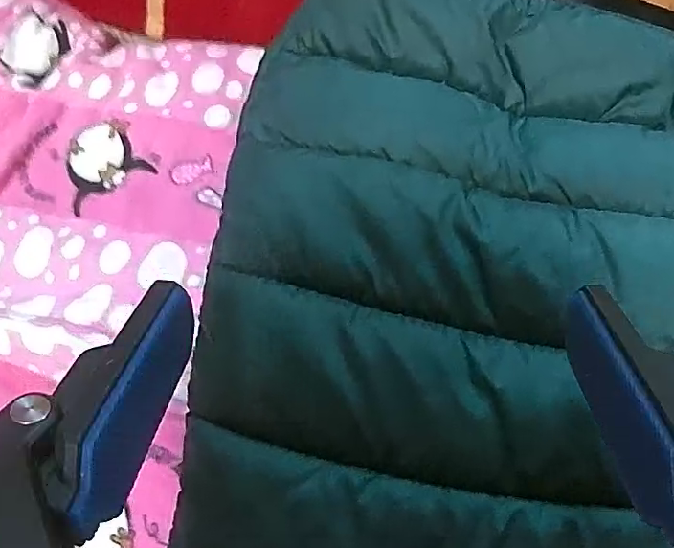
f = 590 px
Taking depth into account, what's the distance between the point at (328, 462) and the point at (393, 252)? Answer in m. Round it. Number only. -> 0.06
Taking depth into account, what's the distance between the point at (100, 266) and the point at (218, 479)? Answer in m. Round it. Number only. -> 0.12
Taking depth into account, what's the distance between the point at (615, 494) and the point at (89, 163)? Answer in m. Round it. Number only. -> 0.26
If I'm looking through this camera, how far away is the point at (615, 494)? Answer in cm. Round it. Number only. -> 13
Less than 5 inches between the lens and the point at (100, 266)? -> Nope
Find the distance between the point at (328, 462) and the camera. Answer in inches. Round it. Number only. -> 6
